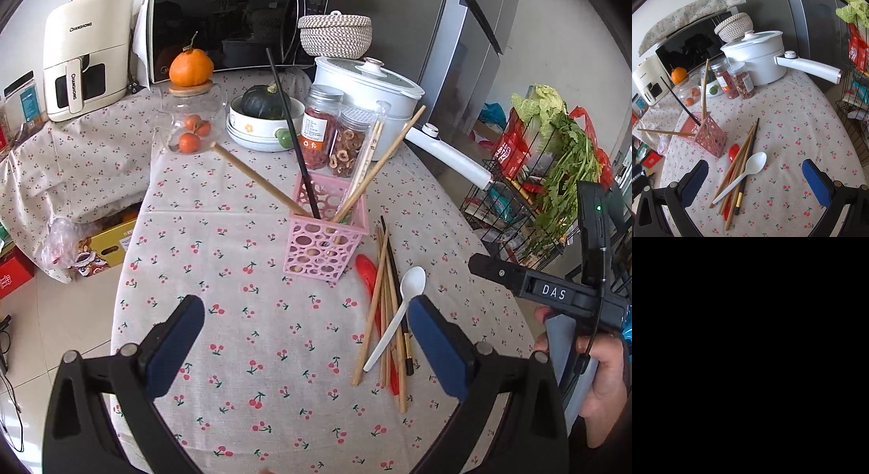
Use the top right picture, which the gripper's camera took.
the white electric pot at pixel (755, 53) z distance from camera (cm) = 30
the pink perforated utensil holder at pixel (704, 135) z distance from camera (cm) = 22
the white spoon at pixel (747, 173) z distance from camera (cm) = 21
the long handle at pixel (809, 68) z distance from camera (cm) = 25
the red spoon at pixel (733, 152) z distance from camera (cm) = 26
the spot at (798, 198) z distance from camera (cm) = 15
